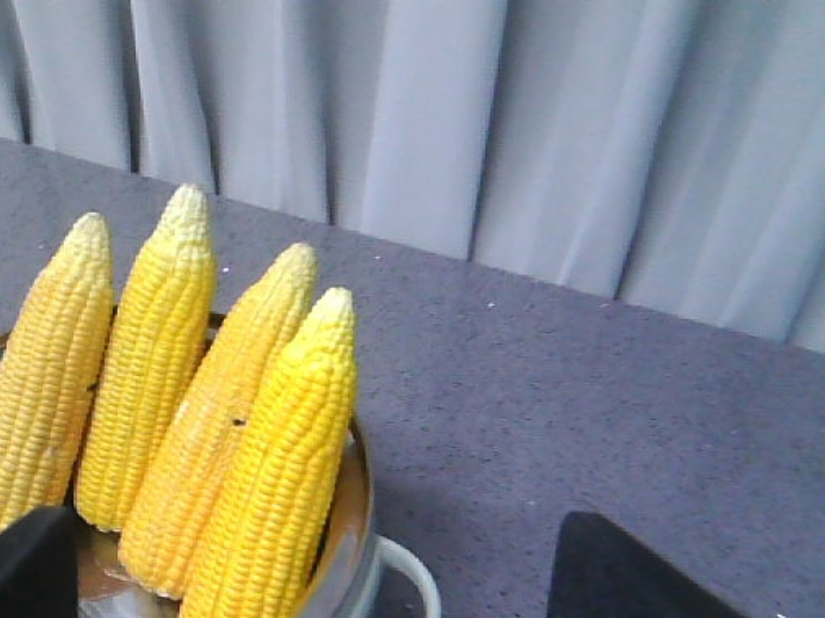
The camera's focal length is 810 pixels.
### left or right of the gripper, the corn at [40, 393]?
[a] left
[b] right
a

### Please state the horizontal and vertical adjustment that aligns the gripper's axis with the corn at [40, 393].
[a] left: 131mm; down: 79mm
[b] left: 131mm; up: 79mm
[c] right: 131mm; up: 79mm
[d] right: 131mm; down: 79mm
a

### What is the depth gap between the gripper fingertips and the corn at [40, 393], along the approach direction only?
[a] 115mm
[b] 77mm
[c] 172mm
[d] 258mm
d

